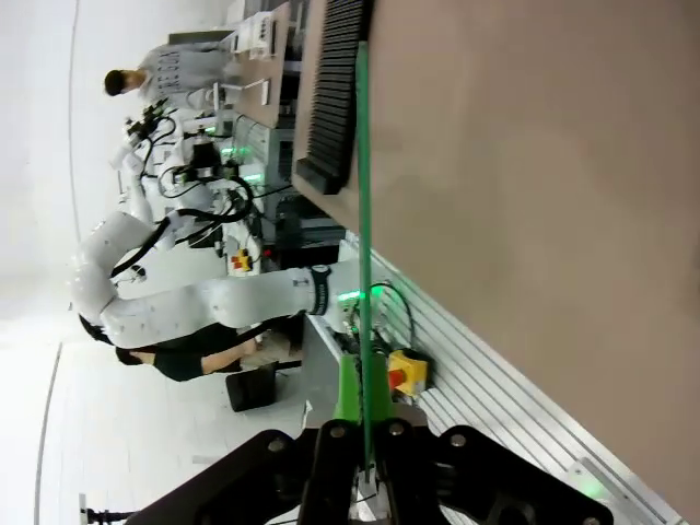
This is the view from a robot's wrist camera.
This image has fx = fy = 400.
(1) Range to the spot at (301,213), in feet? Reply in plain English.
Solution: Seen from the camera, the spot at (301,213) lies at a depth of 7.2 ft.
(2) Tell me how much more distant the spot at (78,385) is than the spot at (261,206). (in feet) Reply in plain English.
Solution: The difference in camera distance, the spot at (78,385) minus the spot at (261,206), is 3.0 ft.
(3) Give an estimate of the distance between the spot at (313,268) and the spot at (333,148). (in feet) Reply in plain English.
Solution: The straight-line distance between the spot at (313,268) and the spot at (333,148) is 1.1 ft.
